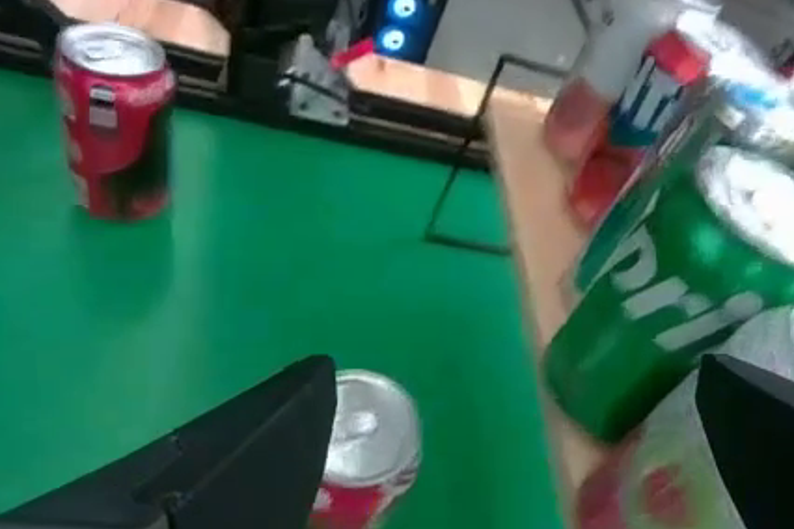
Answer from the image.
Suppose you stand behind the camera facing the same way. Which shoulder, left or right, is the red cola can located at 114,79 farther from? right
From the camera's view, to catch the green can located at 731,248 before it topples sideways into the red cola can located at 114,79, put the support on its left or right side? left
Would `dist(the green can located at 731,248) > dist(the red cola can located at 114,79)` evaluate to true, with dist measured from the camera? no
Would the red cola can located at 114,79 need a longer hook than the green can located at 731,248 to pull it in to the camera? yes
